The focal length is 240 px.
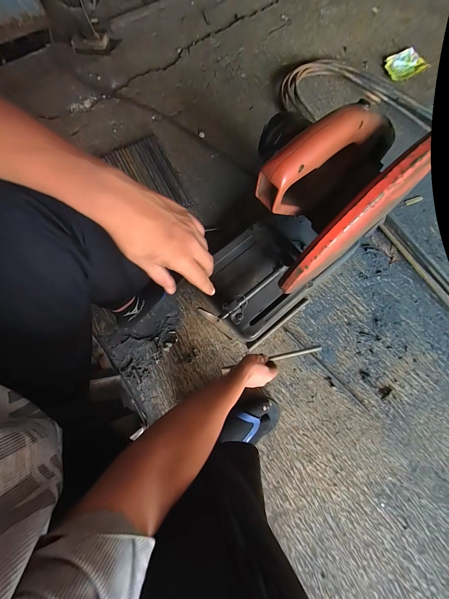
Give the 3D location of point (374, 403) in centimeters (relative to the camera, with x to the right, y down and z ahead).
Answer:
(40.9, 28.3, 64.3)

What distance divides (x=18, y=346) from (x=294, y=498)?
2.259 ft

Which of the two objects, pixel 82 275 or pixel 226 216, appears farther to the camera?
pixel 226 216

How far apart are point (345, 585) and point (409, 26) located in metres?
1.860

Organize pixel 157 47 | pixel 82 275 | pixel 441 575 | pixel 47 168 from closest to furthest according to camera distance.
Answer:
1. pixel 47 168
2. pixel 82 275
3. pixel 441 575
4. pixel 157 47

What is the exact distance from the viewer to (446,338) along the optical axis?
2.237 ft

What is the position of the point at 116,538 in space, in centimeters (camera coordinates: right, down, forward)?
(-8.9, 19.7, 19.5)

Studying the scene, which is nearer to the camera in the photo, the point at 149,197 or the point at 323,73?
the point at 149,197

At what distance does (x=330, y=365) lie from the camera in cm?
66.6

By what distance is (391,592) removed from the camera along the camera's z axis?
1.787ft

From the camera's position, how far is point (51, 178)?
21.2 centimetres

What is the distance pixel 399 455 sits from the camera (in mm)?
610

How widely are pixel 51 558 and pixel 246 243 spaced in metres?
0.652

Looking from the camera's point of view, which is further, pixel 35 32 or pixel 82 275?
pixel 35 32

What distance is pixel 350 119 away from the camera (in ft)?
0.839

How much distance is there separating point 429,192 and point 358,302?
0.475 metres

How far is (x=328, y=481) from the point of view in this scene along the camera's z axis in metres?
0.602

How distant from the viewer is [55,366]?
1.232ft

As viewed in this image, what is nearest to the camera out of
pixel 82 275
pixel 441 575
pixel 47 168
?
pixel 47 168

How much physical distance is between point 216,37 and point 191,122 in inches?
15.90

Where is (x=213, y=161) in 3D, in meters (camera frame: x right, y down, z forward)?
(-0.037, -0.484, 0.829)

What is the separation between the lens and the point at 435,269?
70.7cm

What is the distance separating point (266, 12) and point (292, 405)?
4.838 ft
